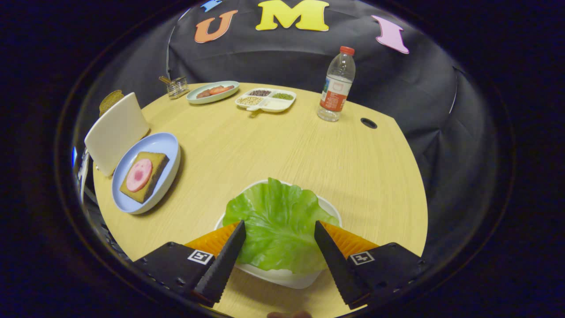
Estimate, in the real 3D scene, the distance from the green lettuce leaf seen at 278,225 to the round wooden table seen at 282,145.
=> 168 mm
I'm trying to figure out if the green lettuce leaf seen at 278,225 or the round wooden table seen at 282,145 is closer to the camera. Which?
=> The green lettuce leaf
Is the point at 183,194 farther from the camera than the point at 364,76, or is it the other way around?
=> The point at 364,76
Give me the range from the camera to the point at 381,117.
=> 420 mm
